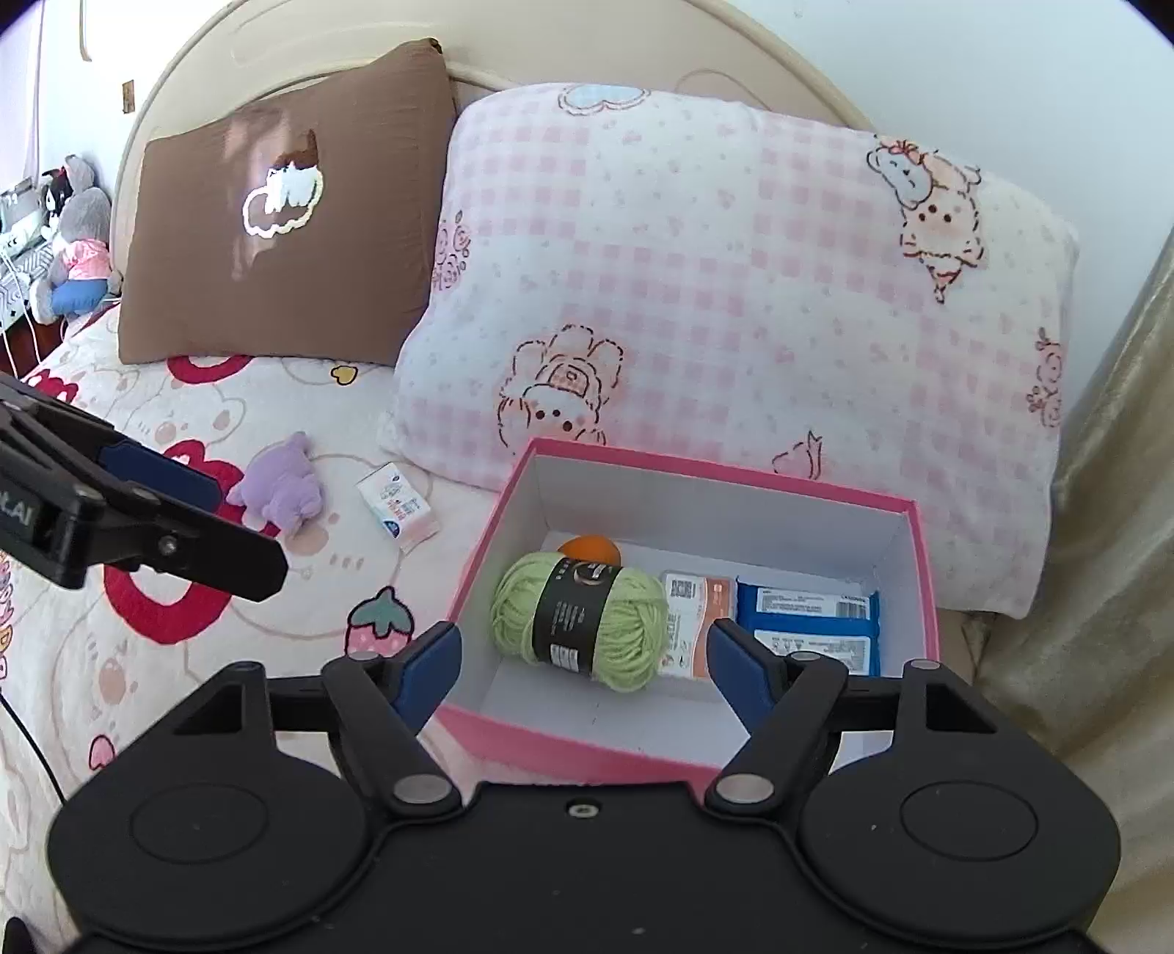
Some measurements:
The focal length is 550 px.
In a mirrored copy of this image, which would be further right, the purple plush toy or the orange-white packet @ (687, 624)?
the purple plush toy
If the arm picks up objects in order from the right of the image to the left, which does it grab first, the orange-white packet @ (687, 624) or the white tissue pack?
the orange-white packet
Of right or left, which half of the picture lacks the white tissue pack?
right
